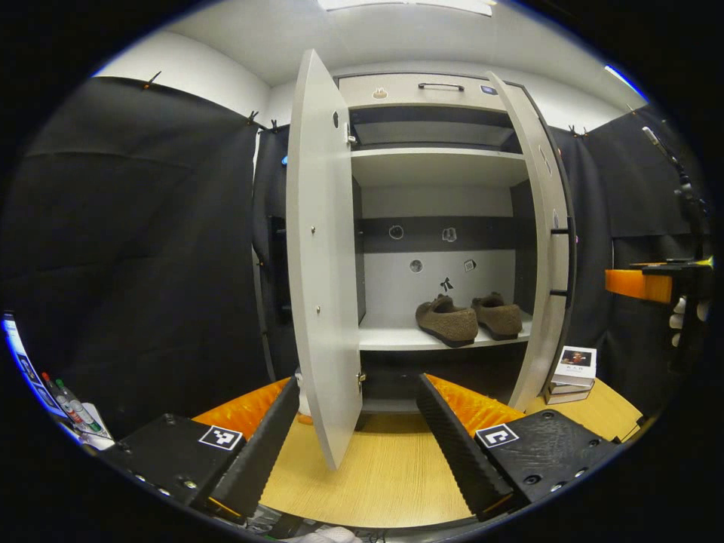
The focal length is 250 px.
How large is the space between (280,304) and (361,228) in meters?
0.60

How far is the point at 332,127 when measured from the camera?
0.31m

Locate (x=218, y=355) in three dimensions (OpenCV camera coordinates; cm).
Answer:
(-55.2, 36.2, 75.3)

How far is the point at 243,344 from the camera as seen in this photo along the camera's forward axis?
89.2 cm

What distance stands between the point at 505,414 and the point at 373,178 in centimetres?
61.9

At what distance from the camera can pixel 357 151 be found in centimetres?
43.5

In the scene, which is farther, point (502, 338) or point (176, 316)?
point (176, 316)

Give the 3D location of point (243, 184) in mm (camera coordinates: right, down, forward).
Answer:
(-507, -426, 886)

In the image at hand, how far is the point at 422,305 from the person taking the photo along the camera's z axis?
1.859 feet

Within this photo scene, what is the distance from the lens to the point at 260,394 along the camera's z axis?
11.1cm

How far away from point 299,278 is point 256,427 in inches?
6.04

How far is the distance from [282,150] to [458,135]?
80.9 centimetres

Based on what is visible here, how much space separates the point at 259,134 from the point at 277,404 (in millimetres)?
1292

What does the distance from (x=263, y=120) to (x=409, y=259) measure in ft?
3.73

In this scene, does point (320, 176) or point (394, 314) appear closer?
point (320, 176)

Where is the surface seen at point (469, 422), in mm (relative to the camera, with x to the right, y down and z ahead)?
(48, 76, 80)

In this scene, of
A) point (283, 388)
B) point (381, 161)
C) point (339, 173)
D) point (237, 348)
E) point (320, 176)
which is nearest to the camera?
point (283, 388)

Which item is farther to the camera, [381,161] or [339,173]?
[381,161]

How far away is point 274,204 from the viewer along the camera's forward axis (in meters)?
0.99

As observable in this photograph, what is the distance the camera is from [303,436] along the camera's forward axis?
1.746ft

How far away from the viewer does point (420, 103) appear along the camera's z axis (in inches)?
15.69

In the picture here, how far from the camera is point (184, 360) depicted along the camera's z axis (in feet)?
1.98

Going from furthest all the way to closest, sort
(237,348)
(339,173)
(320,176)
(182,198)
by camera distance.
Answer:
(237,348) > (182,198) > (339,173) > (320,176)
